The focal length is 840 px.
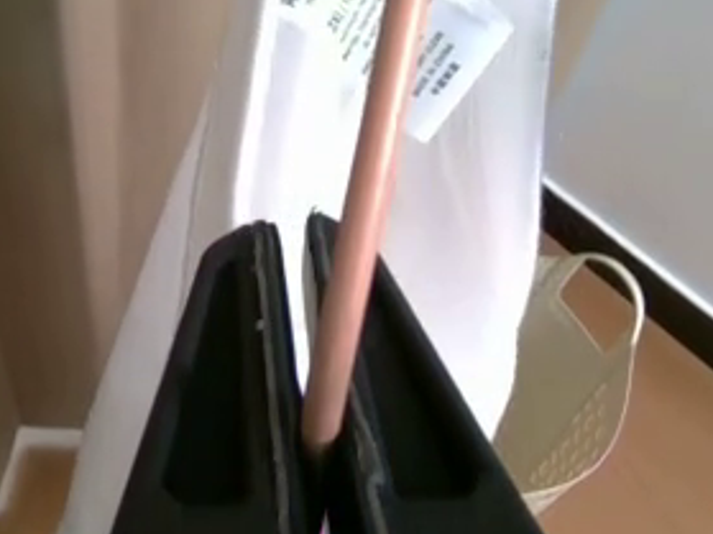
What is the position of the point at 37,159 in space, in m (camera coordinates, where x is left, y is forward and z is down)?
(0.320, 0.788, -0.108)

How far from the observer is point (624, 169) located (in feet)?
5.01

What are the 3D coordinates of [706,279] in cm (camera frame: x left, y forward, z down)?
(-57.4, 148.4, 2.2)

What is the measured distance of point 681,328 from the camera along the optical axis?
1547mm

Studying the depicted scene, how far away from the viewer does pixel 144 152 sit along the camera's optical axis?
0.87 m

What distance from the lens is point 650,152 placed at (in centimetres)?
147.4

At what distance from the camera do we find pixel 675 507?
52.20 inches

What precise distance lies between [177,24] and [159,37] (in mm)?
21

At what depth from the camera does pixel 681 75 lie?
1.37 m

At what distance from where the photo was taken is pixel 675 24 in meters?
1.34

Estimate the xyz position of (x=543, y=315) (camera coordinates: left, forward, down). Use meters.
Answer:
(-0.259, 1.234, 0.070)

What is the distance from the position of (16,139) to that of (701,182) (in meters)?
1.09

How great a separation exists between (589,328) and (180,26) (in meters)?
0.73

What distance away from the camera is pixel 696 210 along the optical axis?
1450mm

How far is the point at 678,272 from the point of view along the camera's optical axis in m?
1.52
